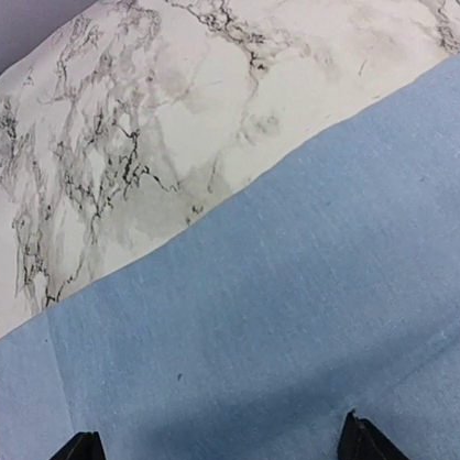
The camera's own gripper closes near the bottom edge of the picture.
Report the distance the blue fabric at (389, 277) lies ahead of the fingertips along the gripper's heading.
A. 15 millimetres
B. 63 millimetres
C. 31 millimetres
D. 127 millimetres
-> C
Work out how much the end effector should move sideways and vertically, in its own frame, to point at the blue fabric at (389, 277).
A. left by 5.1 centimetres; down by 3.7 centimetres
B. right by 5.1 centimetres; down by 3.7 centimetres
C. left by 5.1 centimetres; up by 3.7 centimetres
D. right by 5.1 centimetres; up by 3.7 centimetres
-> D
